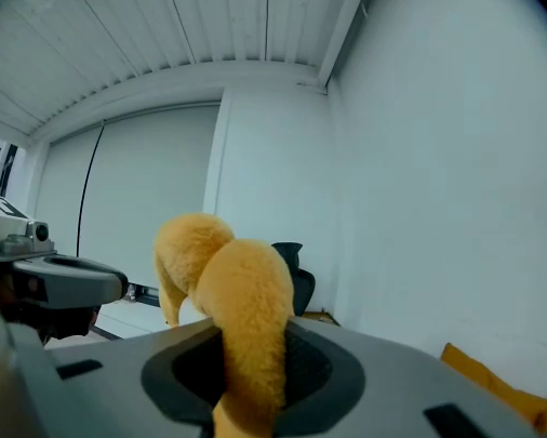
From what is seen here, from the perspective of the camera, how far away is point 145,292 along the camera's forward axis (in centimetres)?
135.7

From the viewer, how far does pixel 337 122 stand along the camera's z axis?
1.232 meters

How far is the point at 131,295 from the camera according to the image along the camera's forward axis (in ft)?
3.725

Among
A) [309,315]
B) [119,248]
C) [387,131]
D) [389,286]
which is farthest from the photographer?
[119,248]

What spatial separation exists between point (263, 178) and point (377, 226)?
811mm

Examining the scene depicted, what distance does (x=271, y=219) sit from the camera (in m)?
1.155

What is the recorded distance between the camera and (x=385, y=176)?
0.778 m

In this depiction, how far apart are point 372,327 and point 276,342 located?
35.38 inches

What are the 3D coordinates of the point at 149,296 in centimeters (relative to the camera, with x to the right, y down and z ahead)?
(-129.1, 80.1, 130.2)

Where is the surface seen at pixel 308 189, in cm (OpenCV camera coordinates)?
(26.0, -21.7, 120.8)

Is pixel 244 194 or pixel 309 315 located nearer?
pixel 309 315

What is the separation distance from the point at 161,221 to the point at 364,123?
1728 mm

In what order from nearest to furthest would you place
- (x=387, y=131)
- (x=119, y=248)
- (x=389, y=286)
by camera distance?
1. (x=389, y=286)
2. (x=387, y=131)
3. (x=119, y=248)

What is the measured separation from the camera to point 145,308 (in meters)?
1.114

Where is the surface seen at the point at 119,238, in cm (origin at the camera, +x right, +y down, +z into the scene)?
(-148.1, 15.3, 117.1)

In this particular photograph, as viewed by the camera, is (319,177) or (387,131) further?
(319,177)

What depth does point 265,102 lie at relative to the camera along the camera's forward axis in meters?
1.326

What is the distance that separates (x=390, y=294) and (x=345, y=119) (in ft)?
4.243

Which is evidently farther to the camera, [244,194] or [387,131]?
[244,194]

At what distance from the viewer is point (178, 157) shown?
1345 millimetres

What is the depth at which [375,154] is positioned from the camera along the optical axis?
2.830 feet

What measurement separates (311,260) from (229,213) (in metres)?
0.674

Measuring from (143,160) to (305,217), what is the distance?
1.630 metres
